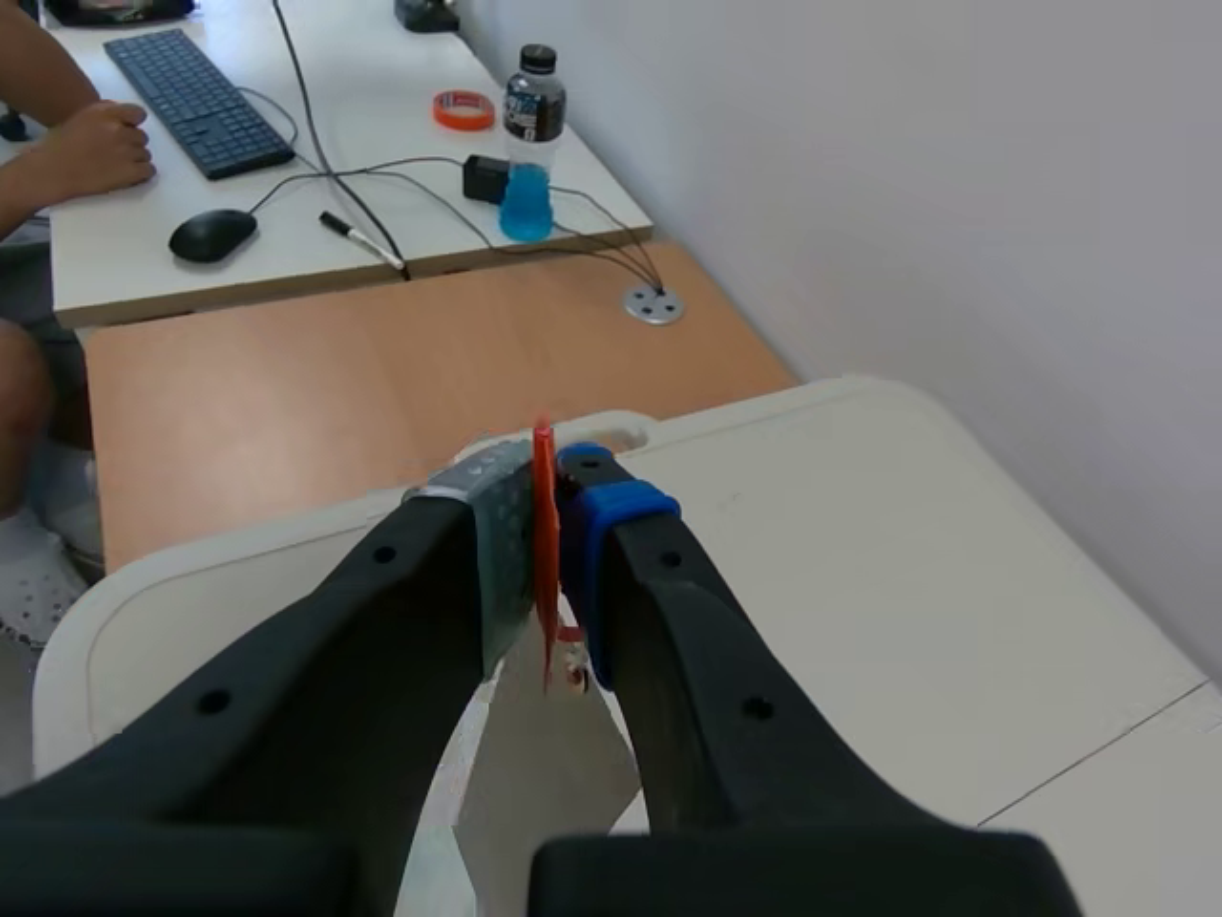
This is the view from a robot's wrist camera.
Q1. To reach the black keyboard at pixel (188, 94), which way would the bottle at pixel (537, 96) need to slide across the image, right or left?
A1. Left.

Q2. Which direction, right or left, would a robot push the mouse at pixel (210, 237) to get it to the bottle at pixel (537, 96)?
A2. Right.

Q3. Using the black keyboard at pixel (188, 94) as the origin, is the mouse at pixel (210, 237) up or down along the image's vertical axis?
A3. Down.

